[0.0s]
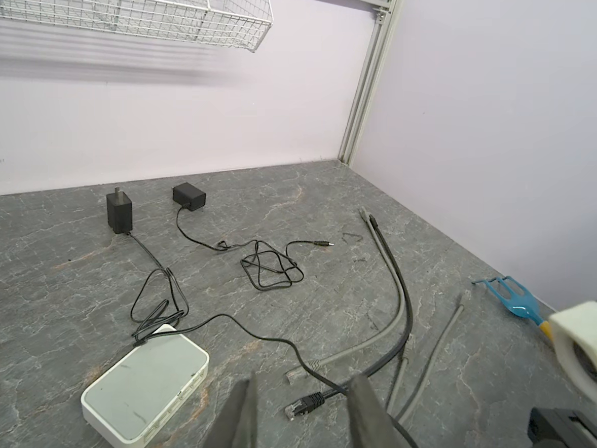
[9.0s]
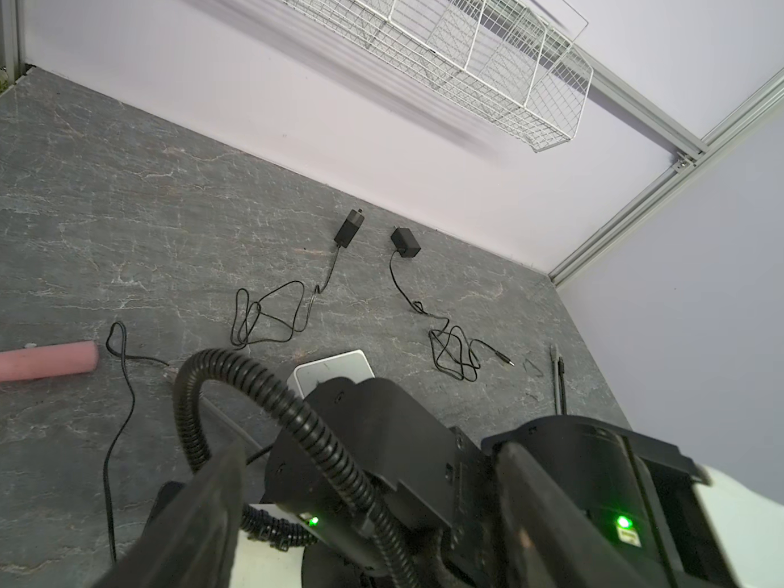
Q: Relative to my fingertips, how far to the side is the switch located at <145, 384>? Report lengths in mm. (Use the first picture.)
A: 141mm to the left
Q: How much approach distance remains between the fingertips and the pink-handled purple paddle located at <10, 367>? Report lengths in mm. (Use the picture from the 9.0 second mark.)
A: approx. 174mm
